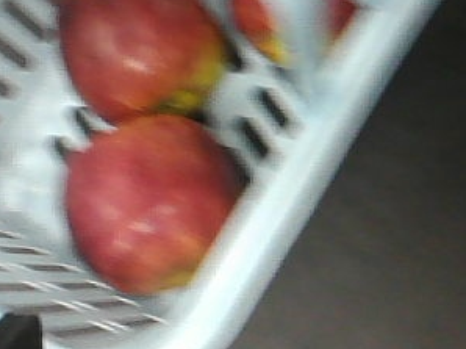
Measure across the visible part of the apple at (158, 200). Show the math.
True size ≈ 7.2 cm
Endpoints: (71, 235), (235, 171)
Size in pixels = √((235 - 71)² + (235 - 171)²) = 176 px
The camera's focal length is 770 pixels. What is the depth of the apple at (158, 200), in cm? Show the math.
Distance = focal length · true size / size in pixels = 770 · 7.2 / 176 = 31.5 cm
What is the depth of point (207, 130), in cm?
34.4
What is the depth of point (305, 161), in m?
0.23
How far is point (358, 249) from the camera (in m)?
0.37
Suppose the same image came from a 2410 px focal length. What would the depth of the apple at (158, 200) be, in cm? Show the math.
Distance = focal length · true size / size in pixels = 2410 · 7.2 / 176 = 98.6 cm
